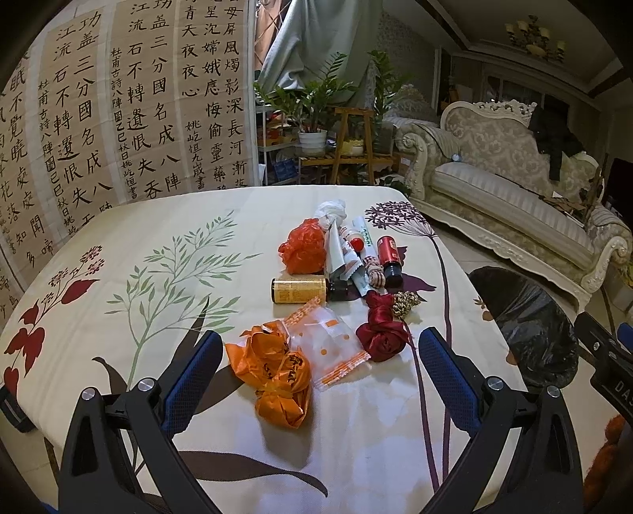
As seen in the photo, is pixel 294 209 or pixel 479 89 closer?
pixel 294 209

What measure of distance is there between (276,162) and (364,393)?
1.47 meters

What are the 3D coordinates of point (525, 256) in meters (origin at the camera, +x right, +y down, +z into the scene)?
(1.325, -0.064, 1.148)

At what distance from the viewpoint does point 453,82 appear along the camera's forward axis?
345.6 cm

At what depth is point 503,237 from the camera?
4.036 feet

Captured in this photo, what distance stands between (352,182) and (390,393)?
4.533 ft

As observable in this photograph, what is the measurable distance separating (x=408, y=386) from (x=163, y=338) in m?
0.23

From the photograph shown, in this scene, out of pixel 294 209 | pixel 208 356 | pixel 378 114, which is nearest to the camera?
pixel 208 356

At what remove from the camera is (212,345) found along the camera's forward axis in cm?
9.7

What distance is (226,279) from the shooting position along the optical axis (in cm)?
26.3

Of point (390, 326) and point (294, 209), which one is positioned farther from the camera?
point (294, 209)

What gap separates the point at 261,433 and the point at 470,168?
182.4 centimetres

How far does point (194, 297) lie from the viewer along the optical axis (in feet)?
0.78

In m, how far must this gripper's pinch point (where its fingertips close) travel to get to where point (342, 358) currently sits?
0.07

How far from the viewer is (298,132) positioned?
117.0 cm

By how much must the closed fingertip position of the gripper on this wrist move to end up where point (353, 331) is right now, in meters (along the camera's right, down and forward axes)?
(0.030, 0.023, 0.079)

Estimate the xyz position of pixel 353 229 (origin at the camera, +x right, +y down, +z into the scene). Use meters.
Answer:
(0.042, -0.046, 0.302)

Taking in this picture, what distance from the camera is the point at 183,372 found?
0.07 m

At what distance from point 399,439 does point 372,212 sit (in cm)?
33.8

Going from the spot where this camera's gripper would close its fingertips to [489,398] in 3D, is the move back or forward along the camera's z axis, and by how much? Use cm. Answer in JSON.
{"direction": "back", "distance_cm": 7.4}

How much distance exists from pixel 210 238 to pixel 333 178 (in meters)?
1.05

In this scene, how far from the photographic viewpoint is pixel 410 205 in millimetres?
422

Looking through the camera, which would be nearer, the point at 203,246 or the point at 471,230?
the point at 203,246

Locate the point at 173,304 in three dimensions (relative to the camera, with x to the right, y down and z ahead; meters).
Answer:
(-0.158, 0.042, 0.227)

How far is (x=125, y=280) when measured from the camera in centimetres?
25.0

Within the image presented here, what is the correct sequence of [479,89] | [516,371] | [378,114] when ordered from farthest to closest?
1. [479,89]
2. [378,114]
3. [516,371]

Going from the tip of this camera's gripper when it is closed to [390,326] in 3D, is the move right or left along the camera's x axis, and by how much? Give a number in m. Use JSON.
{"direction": "right", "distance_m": 0.055}
